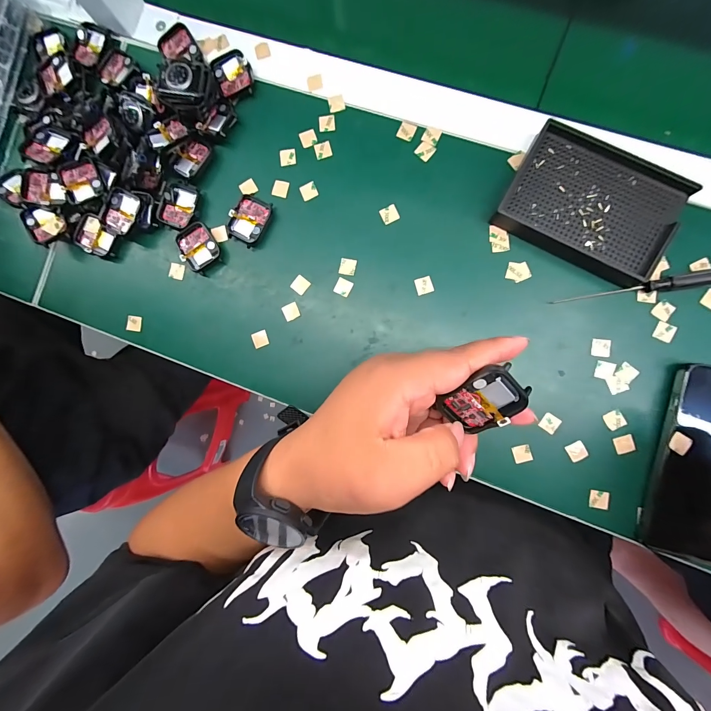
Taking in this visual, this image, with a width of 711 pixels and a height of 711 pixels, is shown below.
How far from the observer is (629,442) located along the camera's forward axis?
11.35 inches

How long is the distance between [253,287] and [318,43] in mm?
741

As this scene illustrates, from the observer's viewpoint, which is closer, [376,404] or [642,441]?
[376,404]

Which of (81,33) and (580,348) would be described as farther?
(81,33)

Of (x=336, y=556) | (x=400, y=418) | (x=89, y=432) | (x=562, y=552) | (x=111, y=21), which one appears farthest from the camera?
(x=89, y=432)

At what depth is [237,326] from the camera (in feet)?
1.080

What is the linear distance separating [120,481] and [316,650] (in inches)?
22.07

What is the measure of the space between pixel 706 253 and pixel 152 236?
523 millimetres

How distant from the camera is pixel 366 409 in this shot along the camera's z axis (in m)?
0.167

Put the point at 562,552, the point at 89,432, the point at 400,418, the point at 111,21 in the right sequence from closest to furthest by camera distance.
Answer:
the point at 400,418 → the point at 562,552 → the point at 111,21 → the point at 89,432

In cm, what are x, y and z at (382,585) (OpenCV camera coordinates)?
(1.6, 13.7, 19.2)

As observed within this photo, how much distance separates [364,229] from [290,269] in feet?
0.272

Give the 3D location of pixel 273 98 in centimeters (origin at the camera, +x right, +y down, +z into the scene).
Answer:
(-8.3, -25.9, 32.6)

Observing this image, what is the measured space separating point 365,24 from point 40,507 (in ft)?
3.430

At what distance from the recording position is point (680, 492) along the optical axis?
283 millimetres

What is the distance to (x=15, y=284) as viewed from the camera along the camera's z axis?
0.365 meters

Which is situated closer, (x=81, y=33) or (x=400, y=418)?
(x=400, y=418)

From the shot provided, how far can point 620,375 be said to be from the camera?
0.289 meters

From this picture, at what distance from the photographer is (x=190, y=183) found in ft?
1.089

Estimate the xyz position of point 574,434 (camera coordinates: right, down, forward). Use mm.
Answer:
(199, 72, 294)

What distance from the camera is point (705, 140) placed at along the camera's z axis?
1.189ft

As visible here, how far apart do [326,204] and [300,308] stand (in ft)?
0.350

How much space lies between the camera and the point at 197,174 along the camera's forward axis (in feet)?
1.074
